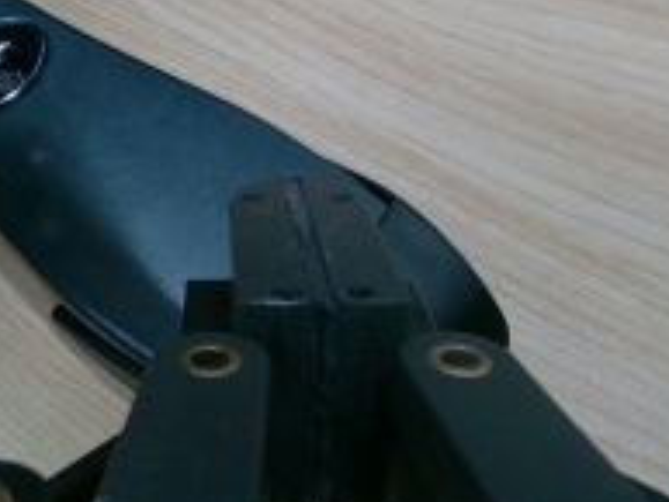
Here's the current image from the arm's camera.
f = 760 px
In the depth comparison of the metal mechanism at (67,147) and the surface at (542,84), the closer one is the metal mechanism at (67,147).
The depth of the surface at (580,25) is 16.5 centimetres.
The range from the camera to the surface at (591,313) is 13.2 centimetres.
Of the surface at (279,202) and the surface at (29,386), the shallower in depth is the surface at (279,202).
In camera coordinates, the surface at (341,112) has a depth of 15.5 centimetres.
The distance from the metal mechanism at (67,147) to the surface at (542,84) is 9.5 centimetres.
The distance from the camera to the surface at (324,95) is 15.7 centimetres.
